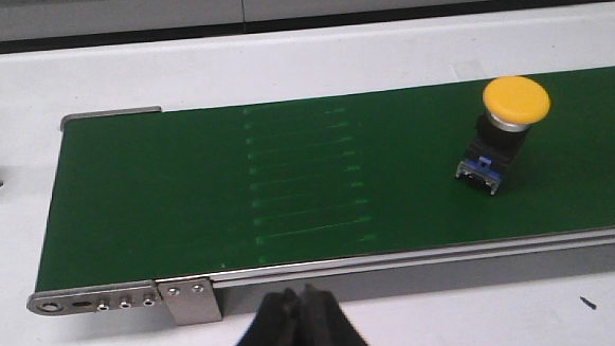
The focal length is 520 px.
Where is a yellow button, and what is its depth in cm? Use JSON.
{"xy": [519, 101], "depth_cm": 30.9}
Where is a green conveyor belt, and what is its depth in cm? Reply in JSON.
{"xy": [203, 190], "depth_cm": 36.9}
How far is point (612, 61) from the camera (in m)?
0.533
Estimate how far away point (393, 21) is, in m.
0.576
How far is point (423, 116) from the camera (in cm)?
40.4
